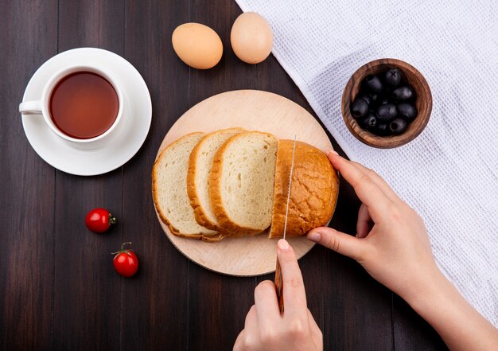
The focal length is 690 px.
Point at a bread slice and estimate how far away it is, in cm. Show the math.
Location: (176, 188)
Edges: (173, 142), (180, 235)
Size in the image = √((180 - 173)² + (235 - 142)²) = 93 px
Physical size ≈ 10.6 cm
Distance = focal length × physical size / size in the image = 690 × 10.6 / 93 = 78.6 cm
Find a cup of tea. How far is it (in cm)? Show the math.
Location: (79, 106)
Edges: (21, 103), (122, 111)
Size in the image = √((122 - 21)² + (111 - 103)²) = 101 px
Physical size ≈ 11.0 cm
Distance = focal length × physical size / size in the image = 690 × 11.0 / 101 = 75.1 cm
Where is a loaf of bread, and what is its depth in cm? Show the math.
Location: (241, 185)
Edges: (152, 184), (338, 187)
Size in the image = √((338 - 152)² + (187 - 184)²) = 186 px
Physical size ≈ 20.7 cm
Distance = focal length × physical size / size in the image = 690 × 20.7 / 186 = 76.8 cm
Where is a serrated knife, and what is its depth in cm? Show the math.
Location: (278, 267)
Edges: (281, 312), (295, 135)
Size in the image = √((295 - 281)² + (312 - 135)²) = 178 px
Physical size ≈ 17.1 cm
Distance = focal length × physical size / size in the image = 690 × 17.1 / 178 = 66.3 cm
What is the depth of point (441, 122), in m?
0.810
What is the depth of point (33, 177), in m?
0.823
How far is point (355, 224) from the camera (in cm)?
80.8
